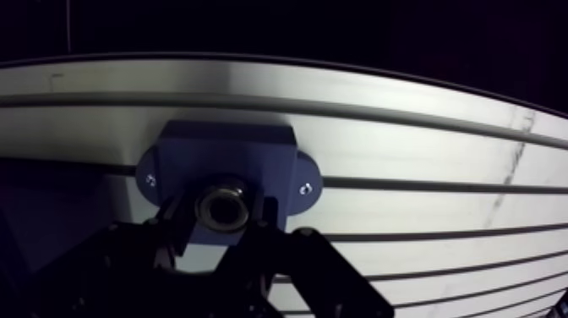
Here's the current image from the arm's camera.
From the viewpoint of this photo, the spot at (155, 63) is 165 mm away.
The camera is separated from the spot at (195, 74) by 171 mm.
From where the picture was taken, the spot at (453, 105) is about 190 mm away.
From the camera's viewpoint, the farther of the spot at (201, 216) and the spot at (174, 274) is the spot at (201, 216).
